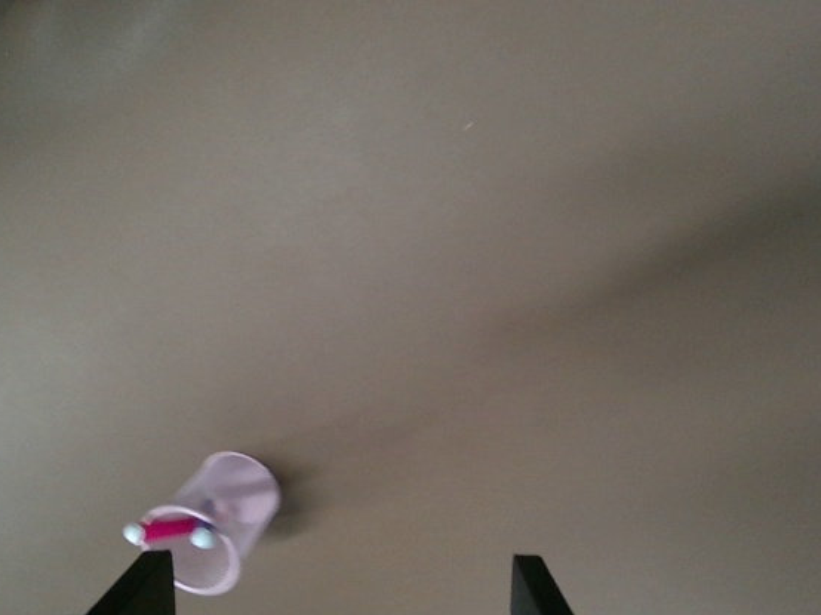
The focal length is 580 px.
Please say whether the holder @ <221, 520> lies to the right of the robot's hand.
No
